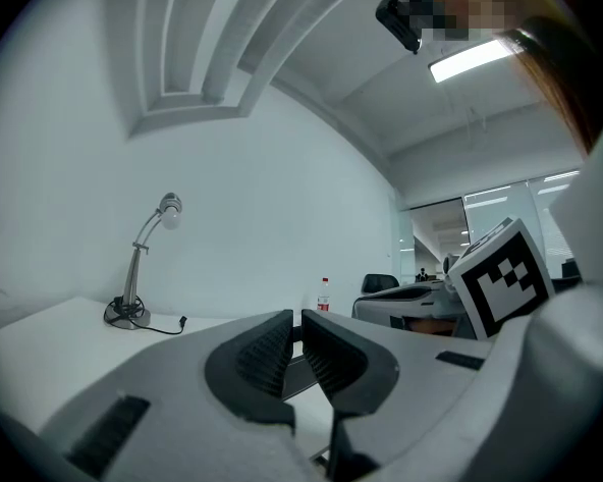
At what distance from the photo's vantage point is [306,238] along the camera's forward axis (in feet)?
3.066

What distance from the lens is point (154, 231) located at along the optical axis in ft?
1.542

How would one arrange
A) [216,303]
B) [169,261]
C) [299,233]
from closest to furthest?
[169,261]
[216,303]
[299,233]

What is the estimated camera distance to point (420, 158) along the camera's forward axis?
2.183 m

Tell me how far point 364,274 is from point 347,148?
4.163ft

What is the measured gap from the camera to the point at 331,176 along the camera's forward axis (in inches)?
45.89

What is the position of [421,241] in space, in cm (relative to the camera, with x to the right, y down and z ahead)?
(317.3, 2.1, 351.5)

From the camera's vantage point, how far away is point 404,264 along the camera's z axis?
1.925m

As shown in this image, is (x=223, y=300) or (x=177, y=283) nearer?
(x=177, y=283)

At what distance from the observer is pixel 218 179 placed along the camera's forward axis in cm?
65.0

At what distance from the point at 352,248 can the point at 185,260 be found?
1125 millimetres

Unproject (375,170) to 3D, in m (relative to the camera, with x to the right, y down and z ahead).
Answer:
(0.953, -0.896, 1.763)

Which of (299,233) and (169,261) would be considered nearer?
(169,261)

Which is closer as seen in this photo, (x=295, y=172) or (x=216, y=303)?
(x=216, y=303)

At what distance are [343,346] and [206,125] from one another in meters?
1.011

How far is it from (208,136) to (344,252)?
115.7 centimetres

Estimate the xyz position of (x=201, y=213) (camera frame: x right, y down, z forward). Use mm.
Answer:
(-441, -119, 595)

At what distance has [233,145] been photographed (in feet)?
2.319

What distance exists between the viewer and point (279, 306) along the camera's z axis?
77.9 centimetres

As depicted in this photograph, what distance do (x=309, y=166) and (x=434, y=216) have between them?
434.4cm

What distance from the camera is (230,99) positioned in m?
0.701

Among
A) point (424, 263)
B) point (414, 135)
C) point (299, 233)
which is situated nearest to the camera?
point (299, 233)

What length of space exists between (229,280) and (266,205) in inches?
16.68
